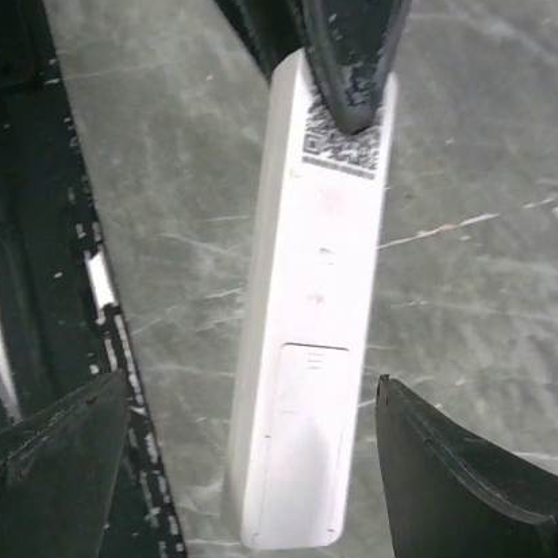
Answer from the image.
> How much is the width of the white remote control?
~3.8 cm
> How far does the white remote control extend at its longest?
~12.7 cm
